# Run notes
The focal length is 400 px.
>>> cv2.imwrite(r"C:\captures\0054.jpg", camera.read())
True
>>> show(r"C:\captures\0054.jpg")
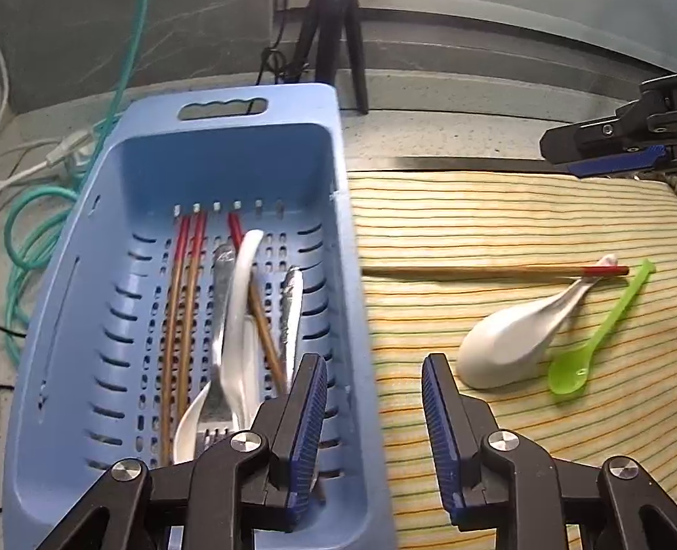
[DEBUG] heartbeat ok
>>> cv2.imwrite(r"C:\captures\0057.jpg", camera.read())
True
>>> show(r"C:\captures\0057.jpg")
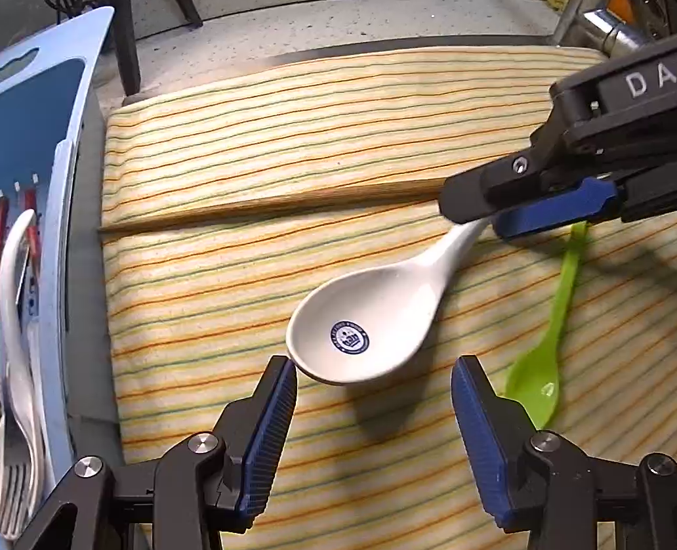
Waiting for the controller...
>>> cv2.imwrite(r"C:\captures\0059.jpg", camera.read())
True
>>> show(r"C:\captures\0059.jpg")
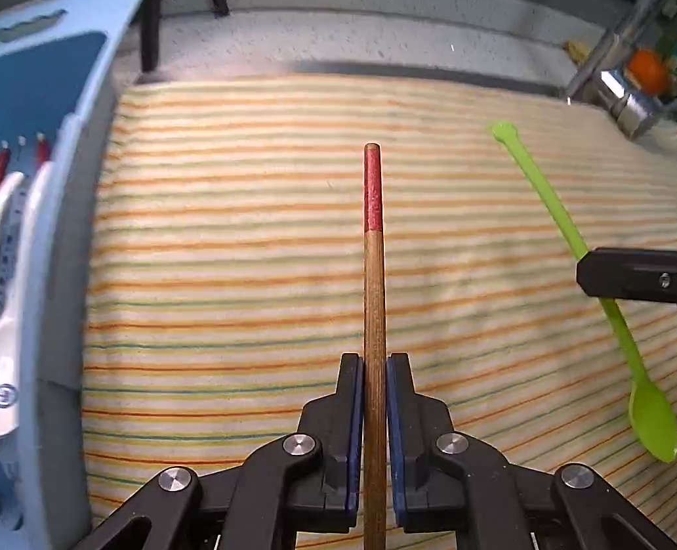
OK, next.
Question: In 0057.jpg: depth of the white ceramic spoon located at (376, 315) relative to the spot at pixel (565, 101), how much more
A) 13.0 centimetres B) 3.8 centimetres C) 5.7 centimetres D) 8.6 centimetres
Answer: C

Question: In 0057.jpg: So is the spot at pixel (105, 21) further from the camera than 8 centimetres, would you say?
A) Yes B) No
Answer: A

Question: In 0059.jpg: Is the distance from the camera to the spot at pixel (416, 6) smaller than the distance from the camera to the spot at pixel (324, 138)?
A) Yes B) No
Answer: B

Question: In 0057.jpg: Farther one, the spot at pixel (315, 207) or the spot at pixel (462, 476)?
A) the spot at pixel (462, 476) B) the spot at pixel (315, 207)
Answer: B

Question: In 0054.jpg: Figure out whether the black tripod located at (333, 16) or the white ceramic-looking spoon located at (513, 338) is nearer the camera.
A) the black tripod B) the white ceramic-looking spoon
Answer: B

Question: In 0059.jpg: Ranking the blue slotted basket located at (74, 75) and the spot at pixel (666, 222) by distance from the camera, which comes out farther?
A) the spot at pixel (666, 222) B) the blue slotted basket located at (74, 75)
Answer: A

